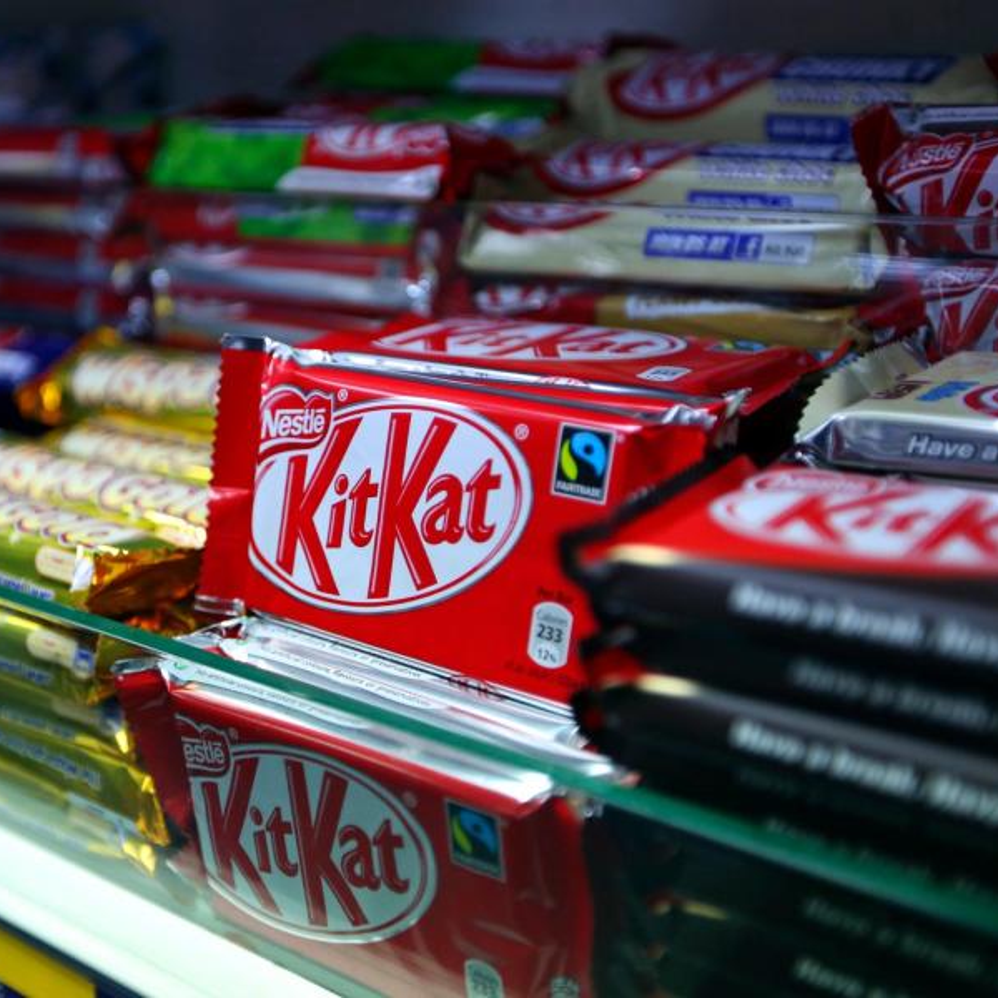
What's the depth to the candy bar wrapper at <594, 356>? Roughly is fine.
402 mm
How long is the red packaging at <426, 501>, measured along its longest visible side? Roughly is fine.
87 mm
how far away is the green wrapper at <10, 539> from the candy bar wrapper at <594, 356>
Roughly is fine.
134 mm
